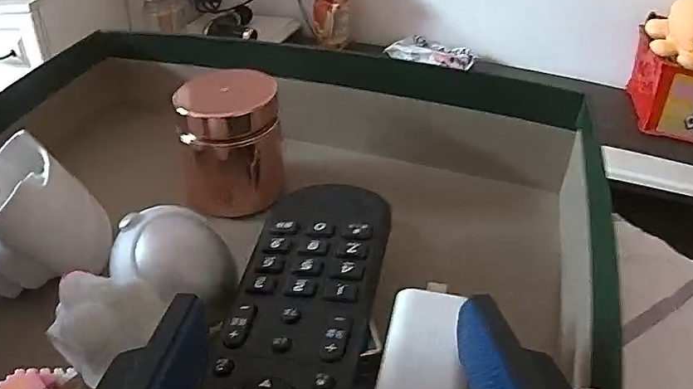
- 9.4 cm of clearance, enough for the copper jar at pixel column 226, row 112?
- Yes
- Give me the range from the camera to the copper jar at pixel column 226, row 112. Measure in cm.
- 20.1 cm
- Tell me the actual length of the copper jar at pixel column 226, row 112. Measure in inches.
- 2.6 in
